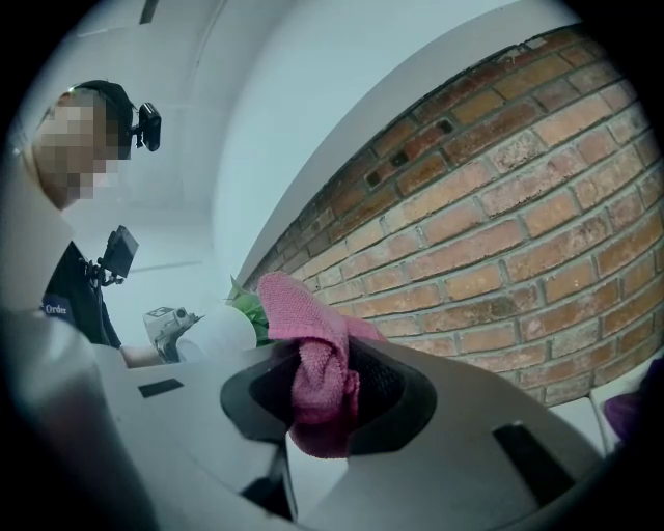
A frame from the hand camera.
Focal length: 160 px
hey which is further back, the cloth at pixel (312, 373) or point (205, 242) point (205, 242)
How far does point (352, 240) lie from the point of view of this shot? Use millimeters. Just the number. 437
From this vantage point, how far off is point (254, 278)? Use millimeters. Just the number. 1142
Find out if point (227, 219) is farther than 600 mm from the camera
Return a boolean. true
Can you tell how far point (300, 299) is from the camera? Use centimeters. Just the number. 9.2
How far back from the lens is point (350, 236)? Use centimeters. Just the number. 44.1
